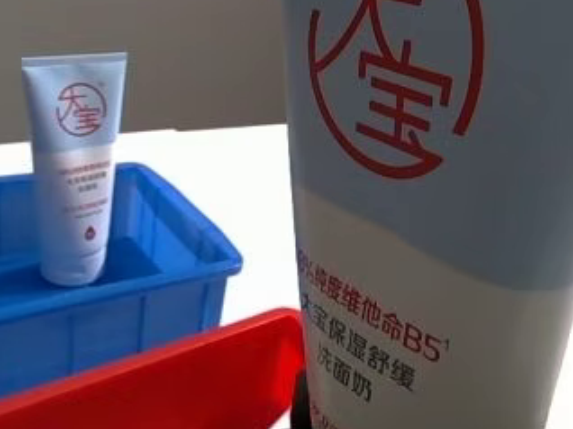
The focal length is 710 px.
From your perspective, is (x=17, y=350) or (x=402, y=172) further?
(x=17, y=350)

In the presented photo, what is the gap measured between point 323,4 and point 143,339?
41.7 centimetres

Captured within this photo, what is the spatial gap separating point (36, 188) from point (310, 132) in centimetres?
45.4

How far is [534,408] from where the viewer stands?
0.115 m

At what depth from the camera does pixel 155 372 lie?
40.5cm

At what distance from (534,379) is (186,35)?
5.069 ft

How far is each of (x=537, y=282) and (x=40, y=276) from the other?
52.6 centimetres

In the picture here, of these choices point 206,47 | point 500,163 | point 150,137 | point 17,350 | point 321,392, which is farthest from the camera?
point 206,47

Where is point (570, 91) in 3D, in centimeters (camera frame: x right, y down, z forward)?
(3.6, -1.6, 8.5)

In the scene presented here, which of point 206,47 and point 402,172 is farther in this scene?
point 206,47

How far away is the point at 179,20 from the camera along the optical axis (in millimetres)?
1548

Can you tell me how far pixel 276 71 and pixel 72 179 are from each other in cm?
127.1

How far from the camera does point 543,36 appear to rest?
0.275ft

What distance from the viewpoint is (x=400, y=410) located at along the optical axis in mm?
119

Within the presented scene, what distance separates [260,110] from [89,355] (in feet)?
4.436

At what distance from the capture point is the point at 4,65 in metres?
1.399

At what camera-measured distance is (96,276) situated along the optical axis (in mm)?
573

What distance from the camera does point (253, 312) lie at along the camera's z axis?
1.910ft

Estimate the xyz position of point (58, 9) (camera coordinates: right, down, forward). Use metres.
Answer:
(-0.432, -0.393, 1.404)

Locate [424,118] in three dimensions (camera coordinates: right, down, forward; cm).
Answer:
(1.9, -1.3, 9.7)

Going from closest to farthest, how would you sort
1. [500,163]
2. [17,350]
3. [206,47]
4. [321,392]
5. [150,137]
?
[500,163], [321,392], [17,350], [150,137], [206,47]

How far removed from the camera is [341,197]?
11.3 centimetres

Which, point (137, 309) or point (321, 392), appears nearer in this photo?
point (321, 392)
